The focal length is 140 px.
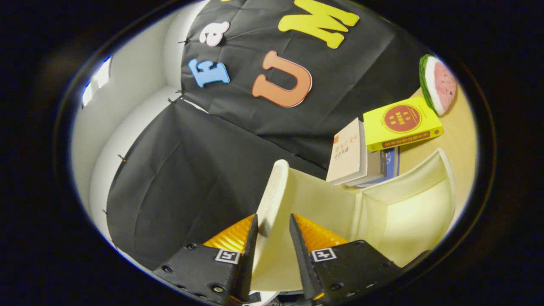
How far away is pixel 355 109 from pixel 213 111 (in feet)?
3.405

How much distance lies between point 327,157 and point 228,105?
83.7cm

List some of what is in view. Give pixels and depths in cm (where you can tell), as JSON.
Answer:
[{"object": "tan table", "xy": [461, 140]}, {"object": "watermelon-slice toy", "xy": [440, 83]}, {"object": "yellow book", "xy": [401, 123]}, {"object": "black cloth wall", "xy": [179, 179], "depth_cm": 73.7}]

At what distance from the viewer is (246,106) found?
863 mm

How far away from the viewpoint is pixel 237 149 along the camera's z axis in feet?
3.092

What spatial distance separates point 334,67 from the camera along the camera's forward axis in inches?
17.95

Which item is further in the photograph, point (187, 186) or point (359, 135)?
point (187, 186)

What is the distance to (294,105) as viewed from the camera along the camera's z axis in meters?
0.727

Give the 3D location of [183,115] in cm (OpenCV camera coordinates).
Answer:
(-82.3, -40.3, 96.2)

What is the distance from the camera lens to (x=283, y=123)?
854 millimetres

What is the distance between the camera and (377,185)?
0.209m

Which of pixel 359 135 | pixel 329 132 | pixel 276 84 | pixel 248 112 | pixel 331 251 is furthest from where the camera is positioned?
pixel 248 112

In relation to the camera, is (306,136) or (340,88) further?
(306,136)

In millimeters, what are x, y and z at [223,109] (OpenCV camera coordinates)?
(-405, -408, 953)

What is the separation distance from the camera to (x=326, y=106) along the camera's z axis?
25.56 inches

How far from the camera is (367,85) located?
44.7 cm

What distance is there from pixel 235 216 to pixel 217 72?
1.102 metres

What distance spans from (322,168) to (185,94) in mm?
1431
